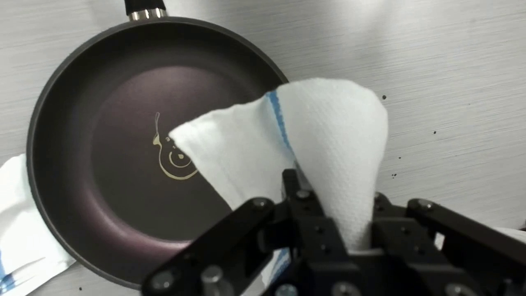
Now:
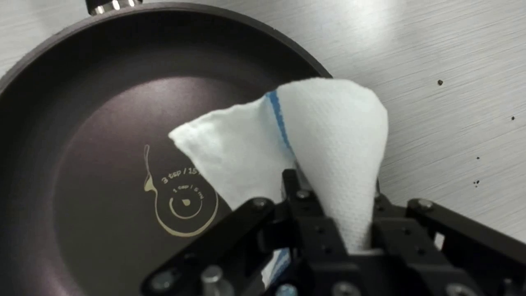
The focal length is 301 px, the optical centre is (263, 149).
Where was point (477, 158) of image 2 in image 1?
[399, 157]
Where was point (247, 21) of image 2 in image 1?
[237, 38]
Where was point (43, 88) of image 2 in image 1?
[90, 64]
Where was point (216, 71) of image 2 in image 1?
[213, 66]
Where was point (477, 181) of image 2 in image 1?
[395, 174]
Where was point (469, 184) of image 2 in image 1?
[388, 176]
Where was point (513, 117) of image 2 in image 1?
[435, 132]
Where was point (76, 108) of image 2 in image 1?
[110, 79]
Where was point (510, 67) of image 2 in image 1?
[443, 92]
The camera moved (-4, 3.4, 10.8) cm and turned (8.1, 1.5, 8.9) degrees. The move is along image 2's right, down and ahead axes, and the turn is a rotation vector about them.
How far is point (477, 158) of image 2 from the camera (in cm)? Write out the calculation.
Same point in image 1: (399, 157)
Lens distortion: small
Corrected for the turn = (399, 157) rotated by (-8.1, -1.5, -8.9) degrees = (394, 179)
Disparity in x = 394 - 477 = -83 px
Pixels from centre = 394 - 263 = 131 px
Depth = (focal length × move right - pixels from centre × move ahead) / disparity = (301 × (-4) - 131 × 10.8) / (-83) = (-1204 - 1414.8) / (-83) = -2618.8 / (-83) = 31.6 cm
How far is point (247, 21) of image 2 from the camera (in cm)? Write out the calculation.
Same point in image 1: (237, 38)
Lens distortion: small
Corrected for the turn = (237, 38) rotated by (-8.1, -1.5, -8.9) degrees = (217, 89)
Disparity in y = 89 - 21 = 68 px
Pixels from centre = 89 - 149 = -60 px
Depth = (focal length × move down - pixels from centre × move ahead) / disparity = (301 × 3.4 - (-60) × 10.8) / 68 = (1023.4 - (-648)) / 68 = 1671.4 / 68 = 24.6 cm
